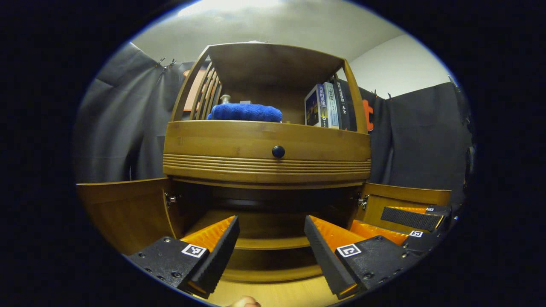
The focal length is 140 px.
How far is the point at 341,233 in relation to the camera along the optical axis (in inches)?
3.49

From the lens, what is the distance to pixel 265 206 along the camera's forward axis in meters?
0.59

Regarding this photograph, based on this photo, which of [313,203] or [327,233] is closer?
[327,233]

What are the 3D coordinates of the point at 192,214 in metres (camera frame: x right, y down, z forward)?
(-0.266, 0.220, 0.352)

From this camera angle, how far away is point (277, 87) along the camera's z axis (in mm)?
659

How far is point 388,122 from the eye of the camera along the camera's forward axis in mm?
662

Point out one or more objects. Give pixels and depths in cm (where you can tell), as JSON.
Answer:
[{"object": "bare inner shelf", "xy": [273, 243]}, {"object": "small metal hinge", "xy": [170, 198], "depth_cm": 24.6}, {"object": "shoe cabinet", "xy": [266, 147], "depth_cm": 27.8}, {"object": "folded blue towel", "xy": [245, 113], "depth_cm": 30.0}]

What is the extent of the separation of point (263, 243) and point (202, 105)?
57.7cm

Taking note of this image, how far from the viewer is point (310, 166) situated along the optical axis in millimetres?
285

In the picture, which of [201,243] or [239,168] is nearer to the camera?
[201,243]

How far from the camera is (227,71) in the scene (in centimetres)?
52.1

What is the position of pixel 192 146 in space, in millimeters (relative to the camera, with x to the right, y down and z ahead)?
(-178, -21, 261)

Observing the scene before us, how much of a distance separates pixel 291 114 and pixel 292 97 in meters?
0.11

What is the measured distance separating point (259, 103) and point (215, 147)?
18.81 inches

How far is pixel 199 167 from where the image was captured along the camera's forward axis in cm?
26.1

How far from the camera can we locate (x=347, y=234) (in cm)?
8.6

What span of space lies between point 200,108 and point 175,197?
375 mm
